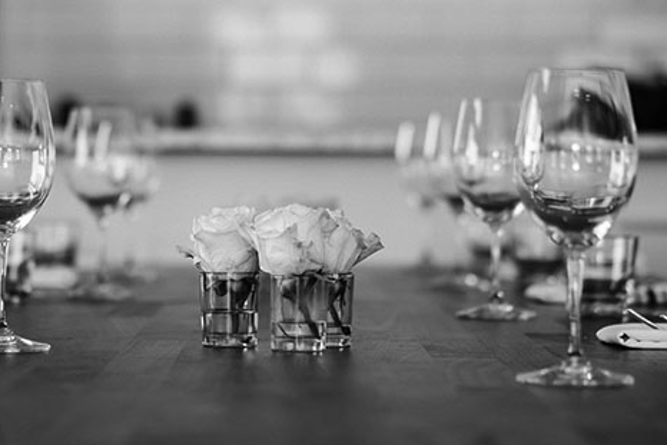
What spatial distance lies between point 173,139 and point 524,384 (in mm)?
2312

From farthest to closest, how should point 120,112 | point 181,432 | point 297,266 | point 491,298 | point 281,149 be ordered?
point 281,149 → point 120,112 → point 491,298 → point 297,266 → point 181,432

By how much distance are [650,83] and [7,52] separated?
2134mm

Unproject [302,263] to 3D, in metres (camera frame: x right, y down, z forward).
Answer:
(-0.02, 0.03, 1.04)

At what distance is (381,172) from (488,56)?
65.4 inches

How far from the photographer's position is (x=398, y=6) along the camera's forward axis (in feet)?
15.6

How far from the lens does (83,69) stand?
4726mm

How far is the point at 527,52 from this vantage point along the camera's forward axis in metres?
4.75

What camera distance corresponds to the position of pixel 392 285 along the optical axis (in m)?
1.79

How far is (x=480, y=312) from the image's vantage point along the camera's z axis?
54.6 inches

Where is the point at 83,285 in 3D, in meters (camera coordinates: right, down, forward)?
(-0.31, 0.08, 1.68)

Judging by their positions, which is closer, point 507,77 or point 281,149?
point 281,149

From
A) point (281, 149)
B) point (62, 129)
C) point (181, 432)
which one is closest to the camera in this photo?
point (181, 432)

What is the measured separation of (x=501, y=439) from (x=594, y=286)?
0.77 metres

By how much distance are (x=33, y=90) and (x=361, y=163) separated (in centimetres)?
210

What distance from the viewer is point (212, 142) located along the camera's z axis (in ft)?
10.3

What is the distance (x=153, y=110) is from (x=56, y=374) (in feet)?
12.6

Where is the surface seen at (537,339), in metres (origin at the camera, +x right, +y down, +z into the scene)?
(0.17, 0.10, 1.19)

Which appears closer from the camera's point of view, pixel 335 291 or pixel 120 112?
pixel 335 291

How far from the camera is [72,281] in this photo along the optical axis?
5.32 ft

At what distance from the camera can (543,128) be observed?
96 centimetres

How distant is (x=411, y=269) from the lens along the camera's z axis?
2.14 metres

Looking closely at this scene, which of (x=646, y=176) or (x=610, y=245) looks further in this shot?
(x=646, y=176)
